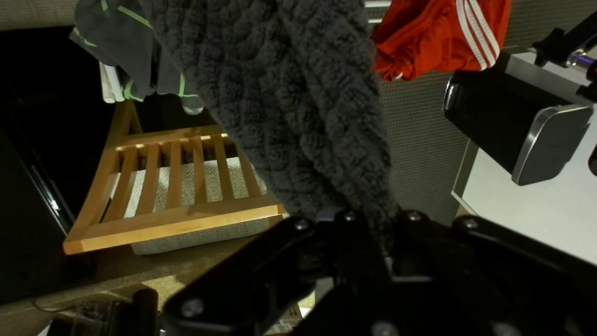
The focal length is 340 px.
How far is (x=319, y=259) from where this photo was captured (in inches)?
4.79

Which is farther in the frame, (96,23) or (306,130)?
(96,23)

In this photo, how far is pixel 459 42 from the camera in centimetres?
66.1

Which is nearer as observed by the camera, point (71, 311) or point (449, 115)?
point (71, 311)

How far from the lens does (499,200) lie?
219.9 centimetres

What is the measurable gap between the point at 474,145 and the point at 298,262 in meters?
2.525

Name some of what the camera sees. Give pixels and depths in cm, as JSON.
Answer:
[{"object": "towel", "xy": [299, 103], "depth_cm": 14.7}, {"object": "red striped garment", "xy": [434, 39], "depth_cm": 61.1}]

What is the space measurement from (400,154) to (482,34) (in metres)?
1.622

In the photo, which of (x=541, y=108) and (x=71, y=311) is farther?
(x=541, y=108)

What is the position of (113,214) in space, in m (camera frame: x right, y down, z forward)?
(-0.425, 0.103, 0.775)

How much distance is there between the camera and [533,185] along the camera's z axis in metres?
1.923

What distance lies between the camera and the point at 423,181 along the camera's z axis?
245.1cm

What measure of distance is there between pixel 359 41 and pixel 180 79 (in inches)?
19.00

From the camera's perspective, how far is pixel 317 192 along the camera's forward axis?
15.4 centimetres

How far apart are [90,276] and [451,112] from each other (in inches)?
79.36

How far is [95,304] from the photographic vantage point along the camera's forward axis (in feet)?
3.377

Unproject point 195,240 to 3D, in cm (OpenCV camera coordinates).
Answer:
(-37.6, 25.6, 122.3)

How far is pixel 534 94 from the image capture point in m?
1.647
